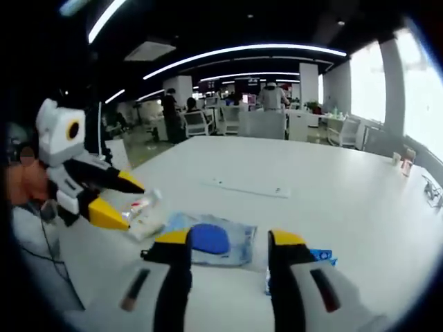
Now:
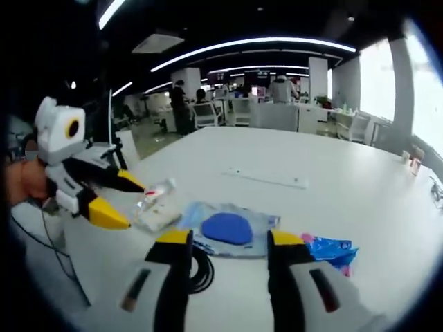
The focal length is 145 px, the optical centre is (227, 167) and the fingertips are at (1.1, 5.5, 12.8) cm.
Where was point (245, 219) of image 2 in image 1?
[223, 229]
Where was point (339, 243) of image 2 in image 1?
[318, 253]
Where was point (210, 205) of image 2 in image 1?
[191, 216]
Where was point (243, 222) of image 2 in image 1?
[222, 232]
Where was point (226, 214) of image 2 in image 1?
[206, 225]
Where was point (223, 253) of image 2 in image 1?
[201, 262]
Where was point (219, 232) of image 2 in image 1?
[197, 242]
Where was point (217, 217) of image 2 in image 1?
[197, 228]
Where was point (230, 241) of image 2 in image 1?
[208, 251]
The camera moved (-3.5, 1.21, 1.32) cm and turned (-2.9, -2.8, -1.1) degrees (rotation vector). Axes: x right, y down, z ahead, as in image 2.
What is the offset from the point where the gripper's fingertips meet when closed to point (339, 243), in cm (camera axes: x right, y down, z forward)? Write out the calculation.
Match in image 1: (318, 253)
Lens distortion: too large to triangulate
Depth by eye ≈ 20.1 cm
Right of the camera ≈ 23.1 cm
Down from the camera ≈ 15.7 cm
Offset = (right, down, depth) − fingertips = (23.1, 15.7, 20.1) − (1.1, 5.5, 12.8) = (22.0, 10.2, 7.3) cm
Would the fingertips close on that exact spot? no
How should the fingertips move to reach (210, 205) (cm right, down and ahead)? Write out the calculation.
Match in image 1: (191, 216)
Lens distortion: too large to triangulate
Depth by eye ≈ 34.6 cm
Right of the camera = (x − centre x) × depth / focal length = (210 − 227) × 34.6 / 145 = -4.1 cm
Down from the camera = (y − centre y) × depth / focal length = (205 − 167) × 34.6 / 145 = 9.1 cm
Offset = (right, down, depth) − fingertips = (-4.1, 9.1, 34.6) − (1.1, 5.5, 12.8) = (-5.2, 3.6, 21.8) cm
Would the fingertips close on that exact spot? no
